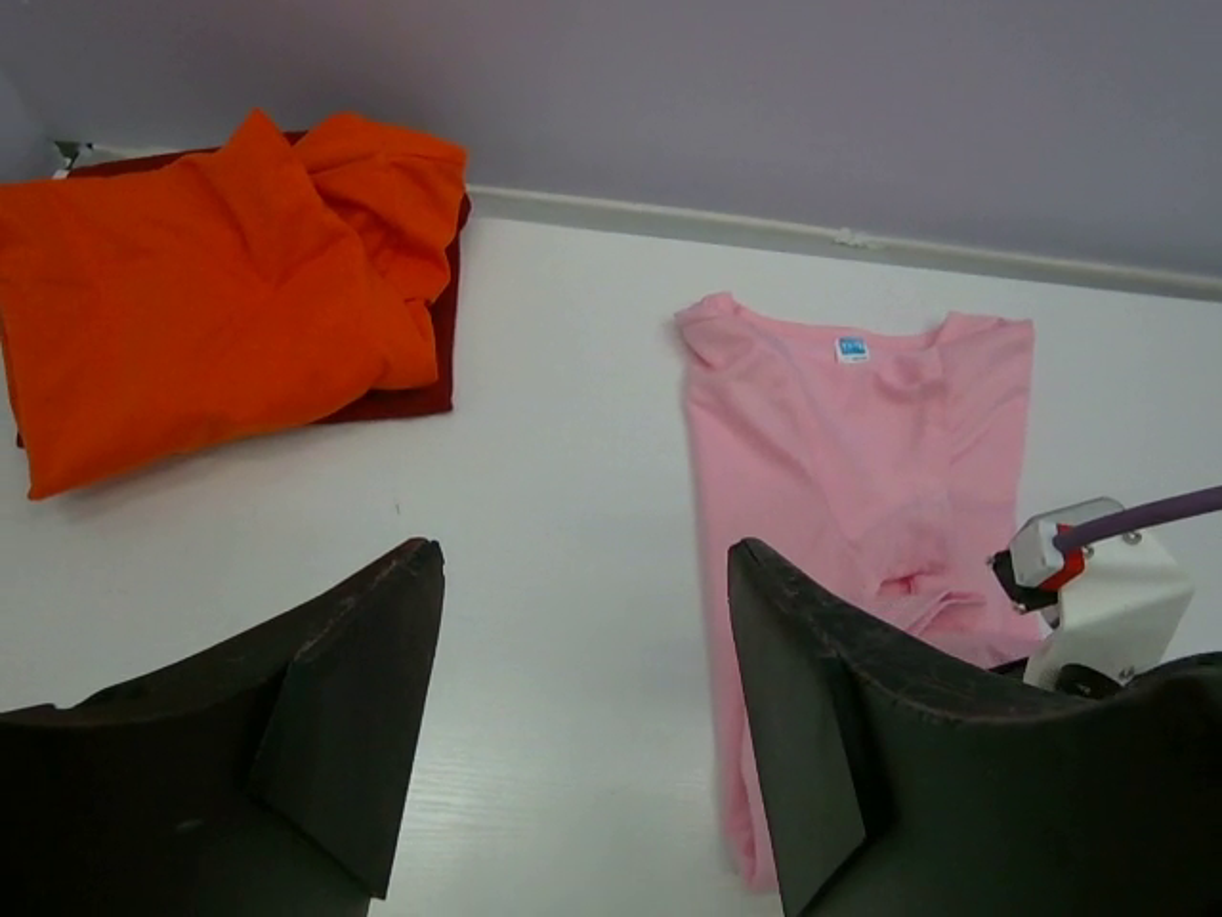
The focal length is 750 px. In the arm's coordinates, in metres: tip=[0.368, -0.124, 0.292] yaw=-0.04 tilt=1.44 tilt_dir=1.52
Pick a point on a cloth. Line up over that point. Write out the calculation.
Cloth: at (214, 297)
Spot straight below the gripper: (534, 780)
Error right in the picture ≈ -0.204 m
Error up in the picture ≈ 0.250 m
Picture right, in the arm's axes = (cos(yaw), sin(yaw)) = (cos(-0.04), sin(-0.04)) = (0.999, -0.040)
Picture up, in the arm's axes = (-sin(yaw), cos(yaw)) = (0.040, 0.999)
Move = error right × picture right + error up × picture up = -0.204 × (0.999, -0.040) + 0.250 × (0.040, 0.999) = (-0.194, 0.258) m
New position = tip + move = (0.368, -0.124) + (-0.194, 0.258) = (0.174, 0.134) m
Length of the move = √((-0.194)² + 0.258²) = 0.323 m
Lined up already (within 0.02 m)? 0.323 ≥ 0.02, so no
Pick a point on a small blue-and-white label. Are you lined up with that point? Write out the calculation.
Small blue-and-white label: at (850, 348)
Spot straight below the gripper: (534, 780)
Error right in the picture ≈ 0.213 m
Error up in the picture ≈ 0.296 m
Picture right, in the arm's axes = (cos(yaw), sin(yaw)) = (cos(-0.04), sin(-0.04)) = (0.999, -0.040)
Picture up, in the arm's axes = (-sin(yaw), cos(yaw)) = (0.040, 0.999)
Move = error right × picture right + error up × picture up = 0.213 × (0.999, -0.040) + 0.296 × (0.040, 0.999) = (0.225, 0.287) m
New position = tip + move = (0.368, -0.124) + (0.225, 0.287) = (0.593, 0.163) m
Length of the move = √(0.225² + 0.287²) = 0.365 m
Lined up (within 0.02 m)? 0.365 ≥ 0.02, so no
